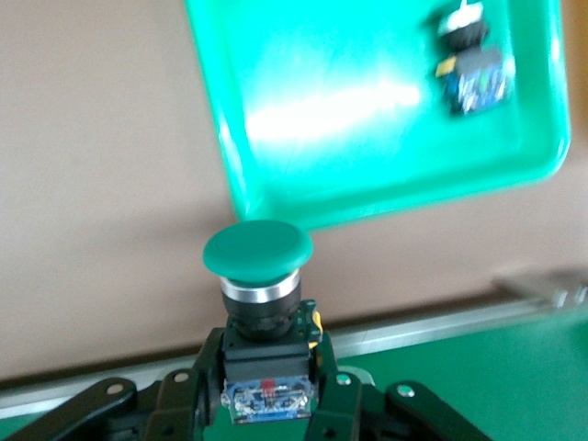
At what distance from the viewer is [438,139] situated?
282 mm

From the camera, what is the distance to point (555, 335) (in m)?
0.237

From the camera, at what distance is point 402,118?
0.914ft

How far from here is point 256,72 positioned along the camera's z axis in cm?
27.0

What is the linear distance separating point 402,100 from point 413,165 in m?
0.052

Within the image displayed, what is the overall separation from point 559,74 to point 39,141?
392 mm

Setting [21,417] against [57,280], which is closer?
[21,417]

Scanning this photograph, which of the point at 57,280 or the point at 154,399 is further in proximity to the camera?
the point at 57,280

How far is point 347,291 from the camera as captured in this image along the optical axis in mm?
299

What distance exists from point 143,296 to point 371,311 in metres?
0.192

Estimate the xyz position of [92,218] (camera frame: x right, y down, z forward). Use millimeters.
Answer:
(-164, -3, 284)

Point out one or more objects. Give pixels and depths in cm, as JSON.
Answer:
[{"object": "green-capped button", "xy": [257, 303], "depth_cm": 12.5}]

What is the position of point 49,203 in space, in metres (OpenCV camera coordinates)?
(-0.197, -0.015, 0.281)

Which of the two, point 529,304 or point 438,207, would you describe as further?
point 438,207

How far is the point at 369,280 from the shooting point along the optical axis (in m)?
0.298

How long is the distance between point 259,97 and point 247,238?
17.1 centimetres

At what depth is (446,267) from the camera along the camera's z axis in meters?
0.298

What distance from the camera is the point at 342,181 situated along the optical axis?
28.5 cm
